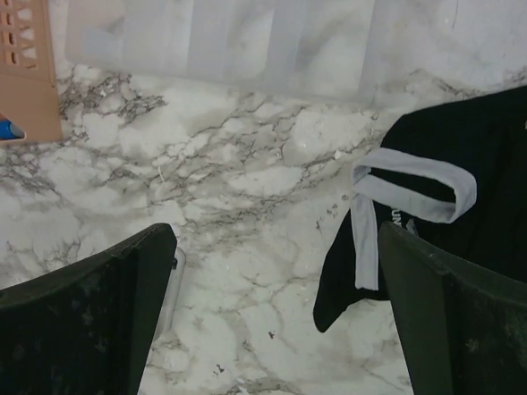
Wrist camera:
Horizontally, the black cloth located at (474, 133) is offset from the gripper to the right.
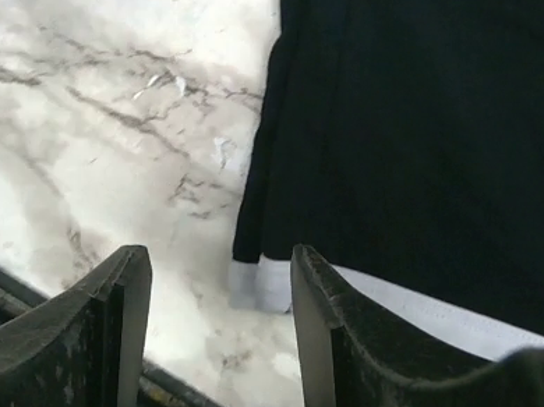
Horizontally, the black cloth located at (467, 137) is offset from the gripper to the right.
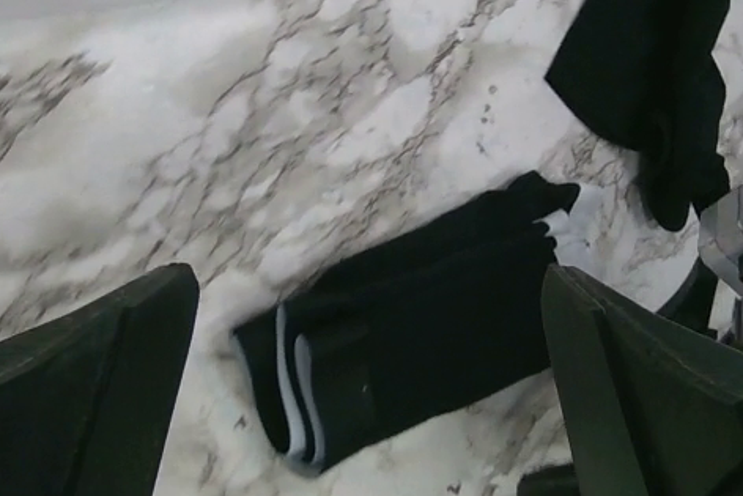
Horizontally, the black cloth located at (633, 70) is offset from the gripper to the right.
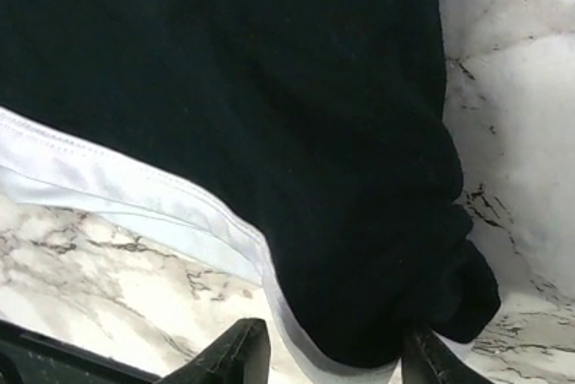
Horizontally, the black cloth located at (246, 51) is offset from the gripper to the left.
